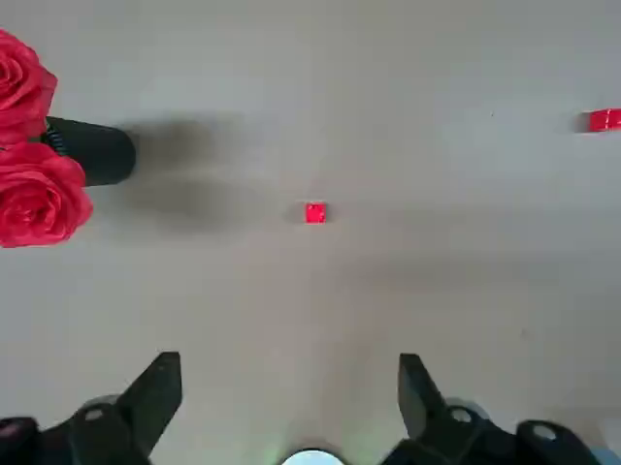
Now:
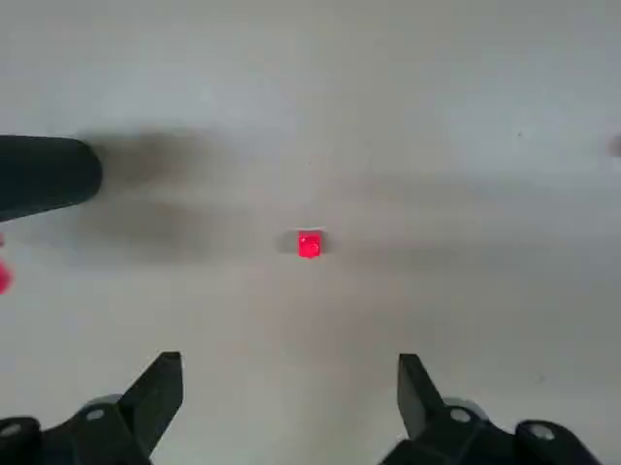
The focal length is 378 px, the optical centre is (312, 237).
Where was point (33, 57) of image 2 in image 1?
[81, 61]
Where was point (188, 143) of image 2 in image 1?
[210, 129]
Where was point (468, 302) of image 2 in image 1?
[452, 261]
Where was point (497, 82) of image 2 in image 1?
[466, 71]
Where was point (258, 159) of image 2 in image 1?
[269, 141]
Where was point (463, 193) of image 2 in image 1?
[443, 165]
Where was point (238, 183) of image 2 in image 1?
[252, 162]
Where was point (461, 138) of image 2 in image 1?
[439, 118]
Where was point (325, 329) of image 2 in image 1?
[329, 288]
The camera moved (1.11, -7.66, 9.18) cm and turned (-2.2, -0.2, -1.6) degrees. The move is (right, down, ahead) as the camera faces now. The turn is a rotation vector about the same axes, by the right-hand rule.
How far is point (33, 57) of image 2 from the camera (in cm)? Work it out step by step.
In image 1: (81, 61)
Lens distortion: small
Without the rotation = (81, 61) rotated by (2.2, 0.2, 1.6) degrees = (84, 37)
Parallax in x = 84 − 33 = 51 px
Pixels from centre = 84 − 312 = -228 px
Depth = (focal length × move right − pixels from centre × move ahead) / parallax = (378 × 1.11 − (-228) × 9.18) / 51 = (419.58 − (-2093.04)) / 51 = 2512.62 / 51 = 49.3 cm
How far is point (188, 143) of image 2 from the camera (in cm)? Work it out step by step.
In image 1: (210, 129)
Lens distortion: small
Without the rotation = (210, 129) rotated by (2.2, 0.2, 1.6) degrees = (213, 110)
Parallax in y = 110 − 143 = -33 px
Pixels from centre = 110 − 237 = -127 px
Depth = (focal length × move down − pixels from centre × move ahead) / parallax = (378 × (-7.66) − (-127) × 9.18) / (-33) = (-2895.48 − (-1165.86)) / (-33) = -1729.62 / (-33) = 52.4 cm
